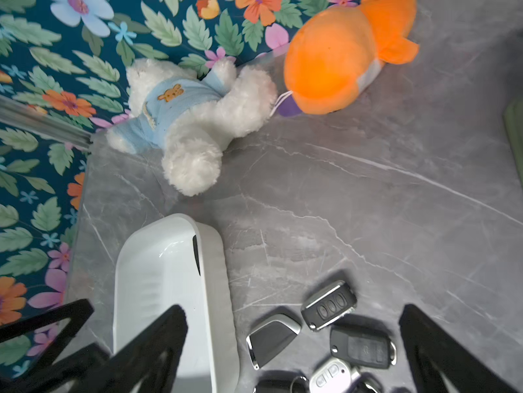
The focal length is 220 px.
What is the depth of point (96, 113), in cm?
53.1
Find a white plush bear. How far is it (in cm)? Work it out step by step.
Location: (190, 115)
Endpoints: (127, 68), (232, 138)
Size in the image = √((232 − 127)² + (138 − 68)²) = 126 px
Real size ≈ 19.7 cm
Distance = focal length × real size ÷ size in the image = 220 × 19.7 ÷ 126 = 34.4 cm
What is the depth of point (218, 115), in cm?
30.3
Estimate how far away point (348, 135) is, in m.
0.309
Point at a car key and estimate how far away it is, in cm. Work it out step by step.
Location: (332, 302)
Endpoints: (303, 319), (351, 291)
Size in the image = √((351 − 303)² + (319 − 291)²) = 56 px
Real size ≈ 6.8 cm
Distance = focal length × real size ÷ size in the image = 220 × 6.8 ÷ 56 = 26.7 cm
